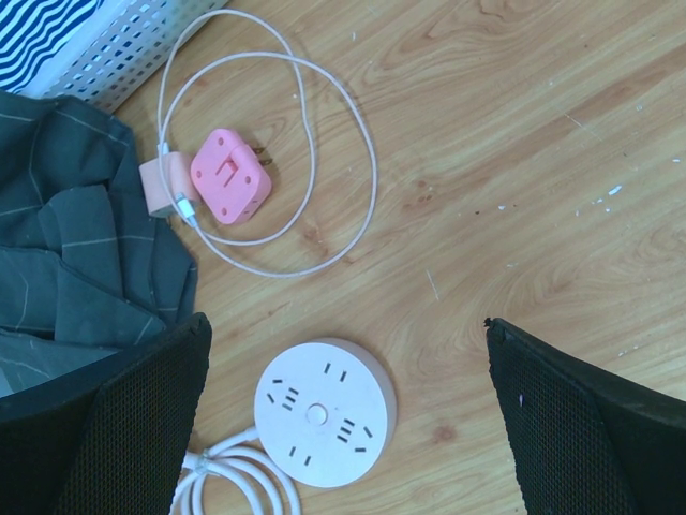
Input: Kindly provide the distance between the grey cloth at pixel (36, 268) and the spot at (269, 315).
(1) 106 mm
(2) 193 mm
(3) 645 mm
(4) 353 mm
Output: 2
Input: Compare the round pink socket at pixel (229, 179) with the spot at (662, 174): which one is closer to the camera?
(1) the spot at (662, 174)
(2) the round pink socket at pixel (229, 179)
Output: 1
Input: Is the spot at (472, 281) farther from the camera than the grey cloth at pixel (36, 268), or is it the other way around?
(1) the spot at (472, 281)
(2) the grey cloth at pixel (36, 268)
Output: 2
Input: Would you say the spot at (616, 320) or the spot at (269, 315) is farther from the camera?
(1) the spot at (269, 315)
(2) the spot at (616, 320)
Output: 1
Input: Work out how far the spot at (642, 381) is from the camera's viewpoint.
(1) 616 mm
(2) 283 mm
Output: 2
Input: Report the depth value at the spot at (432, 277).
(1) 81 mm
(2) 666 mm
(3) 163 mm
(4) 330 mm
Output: 4
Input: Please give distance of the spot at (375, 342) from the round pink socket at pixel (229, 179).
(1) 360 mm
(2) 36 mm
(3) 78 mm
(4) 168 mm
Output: 4
